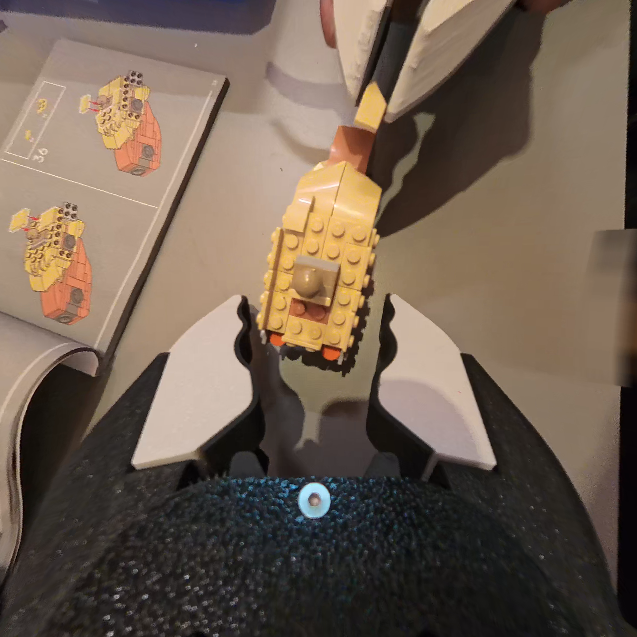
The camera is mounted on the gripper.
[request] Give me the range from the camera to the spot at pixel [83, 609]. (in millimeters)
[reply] Close to 38 mm.
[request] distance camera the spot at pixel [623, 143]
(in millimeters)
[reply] I'd estimate 148 mm.
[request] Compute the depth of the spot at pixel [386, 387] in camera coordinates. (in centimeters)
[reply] The spot at pixel [386, 387] sits about 7.7 cm away.
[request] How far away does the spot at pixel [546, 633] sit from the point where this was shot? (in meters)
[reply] About 0.036 m.
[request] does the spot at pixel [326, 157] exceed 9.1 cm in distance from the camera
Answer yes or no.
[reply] yes
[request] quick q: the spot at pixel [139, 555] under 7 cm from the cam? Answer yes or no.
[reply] yes
